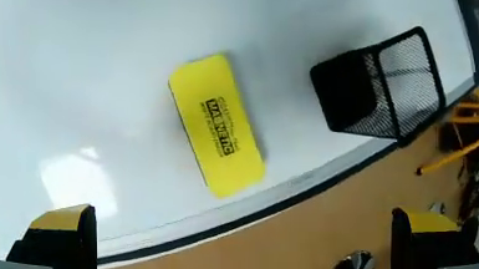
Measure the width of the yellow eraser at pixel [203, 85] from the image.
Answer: The yellow eraser at pixel [203, 85]: about 4.9 centimeters.
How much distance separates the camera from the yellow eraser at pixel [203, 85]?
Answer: Maybe 20.3 centimeters.
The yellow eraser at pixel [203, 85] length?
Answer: Probably 11.0 centimeters.
